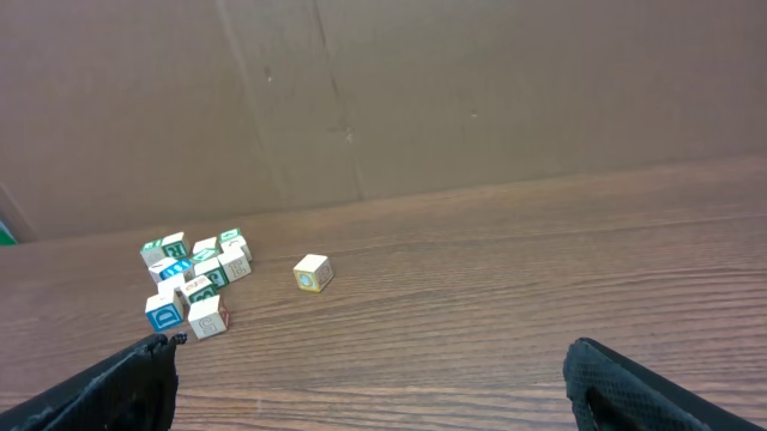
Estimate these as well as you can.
How far ahead of the fingertips is the pale wooden cube at pixel <313, 271>, measured along the gripper's pointing direction? around 295mm
Left of the end effector or right of it, where's the pale wooden cube at pixel <313, 271>? left
whats the distance gripper tips -> the blue-lettered cube at pixel <163, 304> around 418mm
